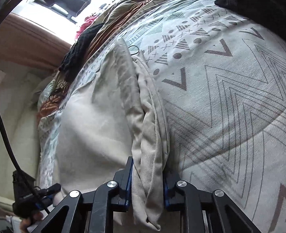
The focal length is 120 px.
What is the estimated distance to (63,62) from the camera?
3.357 feet

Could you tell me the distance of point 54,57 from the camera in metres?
1.234

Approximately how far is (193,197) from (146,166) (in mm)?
46

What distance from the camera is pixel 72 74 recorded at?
781mm

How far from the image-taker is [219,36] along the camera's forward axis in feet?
0.465

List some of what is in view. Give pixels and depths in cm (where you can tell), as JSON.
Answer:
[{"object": "trousers", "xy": [95, 131], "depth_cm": 17.7}, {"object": "black cable", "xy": [3, 135]}, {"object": "bedspread", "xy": [234, 110], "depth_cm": 9.9}]

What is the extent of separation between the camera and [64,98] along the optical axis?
2.777 ft

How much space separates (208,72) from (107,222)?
0.568 feet

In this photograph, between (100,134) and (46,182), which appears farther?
(46,182)

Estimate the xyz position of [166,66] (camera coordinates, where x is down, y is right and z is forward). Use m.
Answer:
(-0.081, 0.037, 0.191)

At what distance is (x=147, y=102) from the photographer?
0.129m

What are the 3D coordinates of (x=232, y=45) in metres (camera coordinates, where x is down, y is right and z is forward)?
(-0.105, 0.124, 0.122)

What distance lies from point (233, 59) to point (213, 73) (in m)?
0.038

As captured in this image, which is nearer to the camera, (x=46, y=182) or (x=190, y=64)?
(x=190, y=64)

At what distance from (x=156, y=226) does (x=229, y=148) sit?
0.094 meters

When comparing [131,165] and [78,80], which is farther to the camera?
[78,80]

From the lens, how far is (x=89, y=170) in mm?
167

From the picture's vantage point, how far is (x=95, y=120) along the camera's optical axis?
190 millimetres
